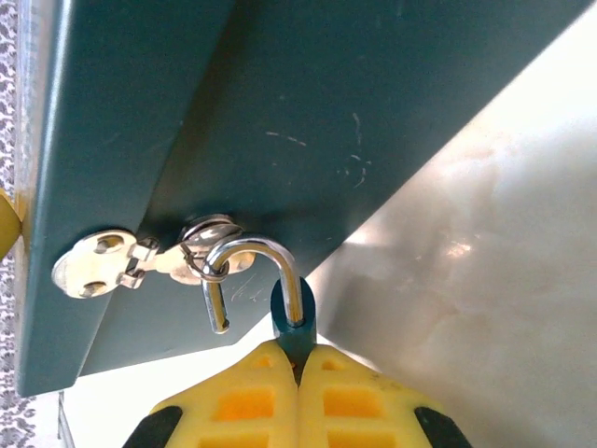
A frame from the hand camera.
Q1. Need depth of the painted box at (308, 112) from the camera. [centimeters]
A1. About 6 cm from the camera.

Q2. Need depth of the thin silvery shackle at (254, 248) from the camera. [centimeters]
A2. About 8 cm from the camera.

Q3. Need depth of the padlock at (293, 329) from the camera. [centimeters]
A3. About 9 cm from the camera.

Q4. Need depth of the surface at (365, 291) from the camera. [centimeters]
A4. About 10 cm from the camera.

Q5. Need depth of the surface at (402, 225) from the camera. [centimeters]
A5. About 9 cm from the camera.

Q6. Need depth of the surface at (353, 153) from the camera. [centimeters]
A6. About 8 cm from the camera.

